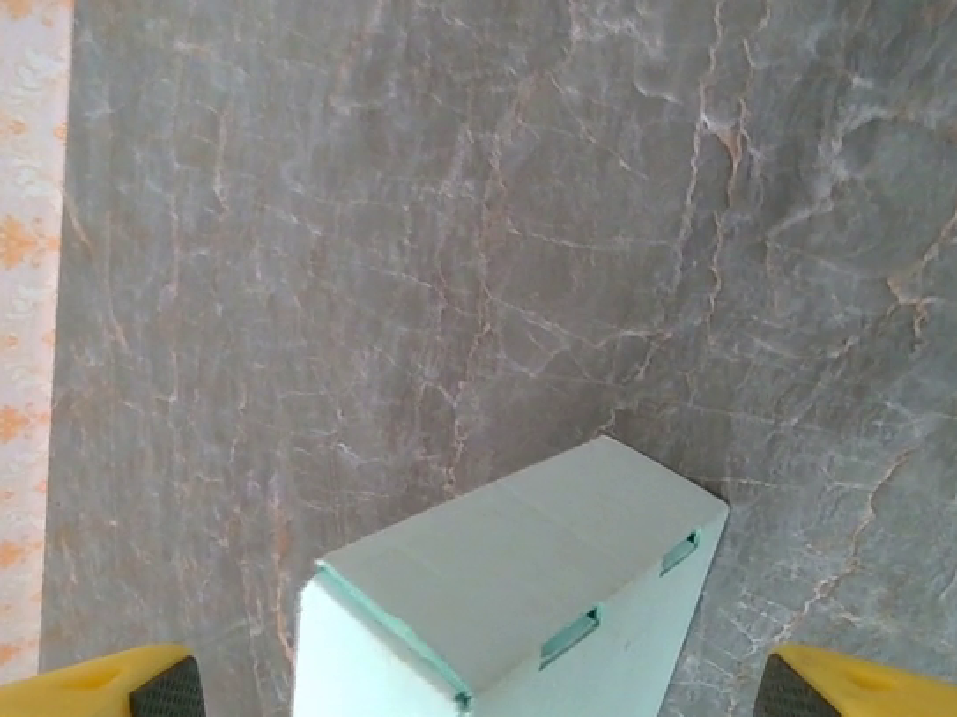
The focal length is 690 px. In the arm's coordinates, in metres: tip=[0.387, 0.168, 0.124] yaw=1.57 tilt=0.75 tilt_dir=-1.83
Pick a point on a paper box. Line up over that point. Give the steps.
Paper box: at (490, 643)
Where the gripper would land: (766, 470)
Error right in the image ~ -0.011 m
Error up in the image ~ -0.008 m
Image right, in the arm's axes = (cos(yaw), sin(yaw)) = (cos(1.57), sin(1.57)) = (0.001, 1.000)
Image up, in the arm's axes = (-sin(yaw), cos(yaw)) = (-1.000, 0.001)
Move = error right * image right + error up * image up = -0.011 * (0.001, 1.000) + (-0.008) * (-1.000, 0.001) = (0.008, -0.011) m
Target = tip + move = (0.387, 0.168) + (0.008, -0.011) = (0.395, 0.157) m
Length of the move = sqrt(0.008**2 + (-0.011)**2) = 0.014 m
Lined up before the move (within 0.02 m)? 0.014 < 0.02, so yes
